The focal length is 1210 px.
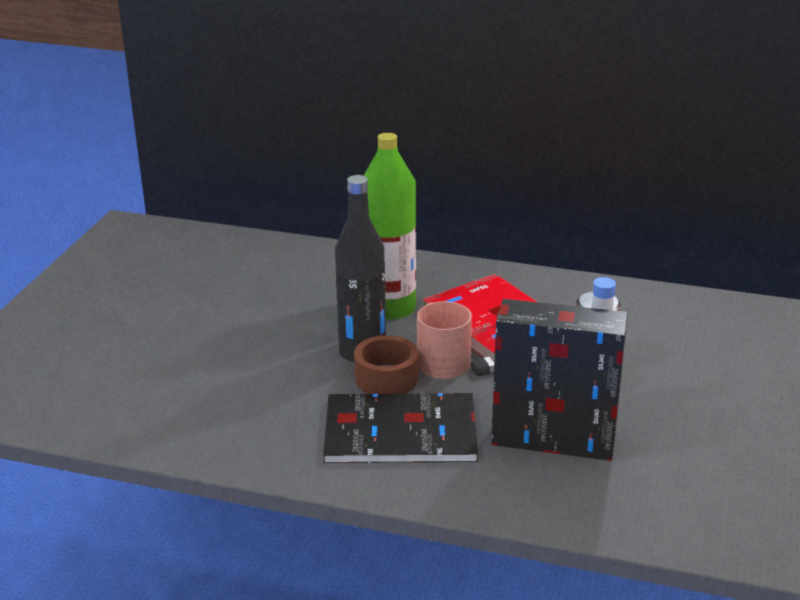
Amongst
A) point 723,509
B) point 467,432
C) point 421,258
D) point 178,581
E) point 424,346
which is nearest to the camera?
point 723,509

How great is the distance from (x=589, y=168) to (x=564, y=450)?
2.293 ft

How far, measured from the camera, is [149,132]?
245.4 cm

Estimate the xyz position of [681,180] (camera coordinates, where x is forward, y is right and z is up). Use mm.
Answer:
(2183, 508, 215)

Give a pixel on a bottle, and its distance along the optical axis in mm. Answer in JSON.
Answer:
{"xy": [359, 274], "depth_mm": 1829}

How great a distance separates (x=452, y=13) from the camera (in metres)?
2.148

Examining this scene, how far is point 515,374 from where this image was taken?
1657mm

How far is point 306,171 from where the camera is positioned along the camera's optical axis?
2.396 metres

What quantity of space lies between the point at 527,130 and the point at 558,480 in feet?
2.594

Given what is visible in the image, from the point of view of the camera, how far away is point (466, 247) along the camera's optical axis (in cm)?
237.9

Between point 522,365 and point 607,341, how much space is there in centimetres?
12.3

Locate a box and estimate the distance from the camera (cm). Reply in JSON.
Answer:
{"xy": [557, 378], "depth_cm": 164.4}

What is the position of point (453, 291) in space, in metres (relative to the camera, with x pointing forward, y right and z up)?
(2.053, 0.091, 0.014)

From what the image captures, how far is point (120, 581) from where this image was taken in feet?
8.376

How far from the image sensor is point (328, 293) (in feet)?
6.885

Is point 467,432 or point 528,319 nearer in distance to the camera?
point 528,319

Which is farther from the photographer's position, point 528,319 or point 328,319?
point 328,319

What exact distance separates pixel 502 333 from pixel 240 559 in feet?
3.957

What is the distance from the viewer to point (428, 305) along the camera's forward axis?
1.889m
